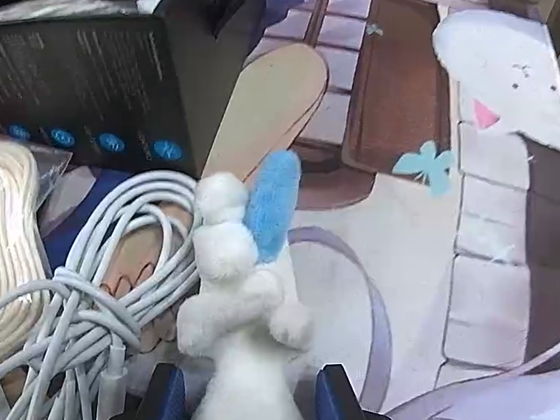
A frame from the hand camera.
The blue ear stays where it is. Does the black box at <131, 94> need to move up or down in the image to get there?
Down
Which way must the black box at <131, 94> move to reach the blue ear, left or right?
Right
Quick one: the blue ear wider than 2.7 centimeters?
No
